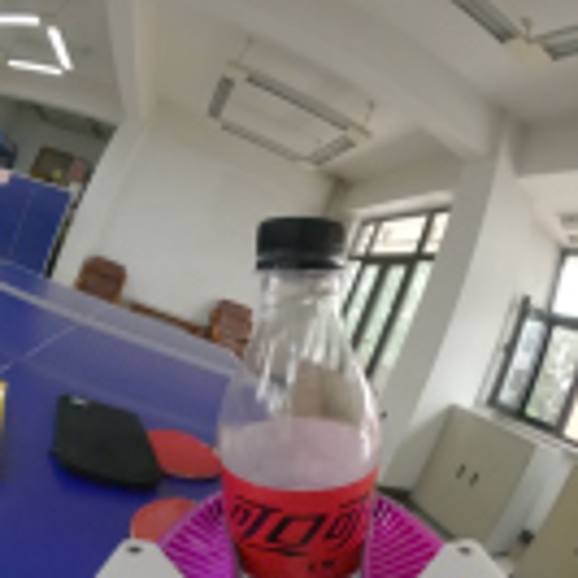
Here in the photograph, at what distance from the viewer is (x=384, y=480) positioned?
2.679 metres

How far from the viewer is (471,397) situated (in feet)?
9.419

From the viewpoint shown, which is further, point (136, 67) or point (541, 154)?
point (136, 67)

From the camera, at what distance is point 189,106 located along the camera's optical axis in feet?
18.124

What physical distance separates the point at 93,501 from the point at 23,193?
621.0 centimetres

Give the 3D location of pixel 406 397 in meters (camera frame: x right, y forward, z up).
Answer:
(0.943, 2.857, -0.850)

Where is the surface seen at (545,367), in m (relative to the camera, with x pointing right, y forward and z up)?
(2.627, 3.185, -0.707)

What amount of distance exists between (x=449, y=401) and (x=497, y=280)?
111.5 cm

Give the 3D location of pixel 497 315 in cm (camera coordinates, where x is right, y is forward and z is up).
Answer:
(179.1, 292.3, -17.3)

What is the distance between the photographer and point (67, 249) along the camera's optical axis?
16.700ft

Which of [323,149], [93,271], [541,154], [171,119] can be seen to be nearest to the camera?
[541,154]

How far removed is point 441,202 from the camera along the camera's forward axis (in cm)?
433.4

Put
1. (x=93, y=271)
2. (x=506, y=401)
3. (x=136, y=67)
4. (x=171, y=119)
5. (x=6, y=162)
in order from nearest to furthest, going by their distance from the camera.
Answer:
(x=506, y=401)
(x=136, y=67)
(x=93, y=271)
(x=171, y=119)
(x=6, y=162)

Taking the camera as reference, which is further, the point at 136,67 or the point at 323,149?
the point at 323,149

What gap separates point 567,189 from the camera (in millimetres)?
2574

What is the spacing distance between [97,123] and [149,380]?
7.644m

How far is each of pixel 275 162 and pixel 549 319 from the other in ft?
16.166

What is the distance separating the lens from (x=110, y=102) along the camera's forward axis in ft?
17.387

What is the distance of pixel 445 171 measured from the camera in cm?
407.4

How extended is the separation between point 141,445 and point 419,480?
9.440 feet

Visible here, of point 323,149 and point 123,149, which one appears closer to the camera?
point 323,149

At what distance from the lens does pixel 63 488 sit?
0.367m

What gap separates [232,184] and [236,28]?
318.0cm
